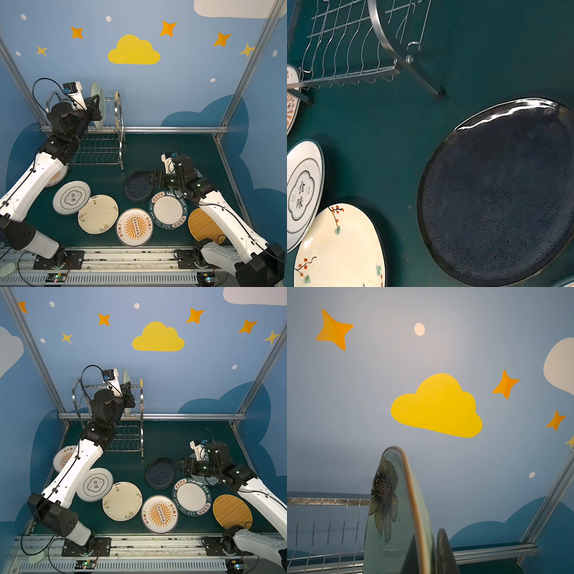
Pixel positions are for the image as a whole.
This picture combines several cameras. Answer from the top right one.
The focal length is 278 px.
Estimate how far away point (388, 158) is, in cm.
41.7
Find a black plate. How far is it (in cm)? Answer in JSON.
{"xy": [503, 193], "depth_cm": 29.1}
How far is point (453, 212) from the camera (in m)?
0.322
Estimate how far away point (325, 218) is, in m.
0.454
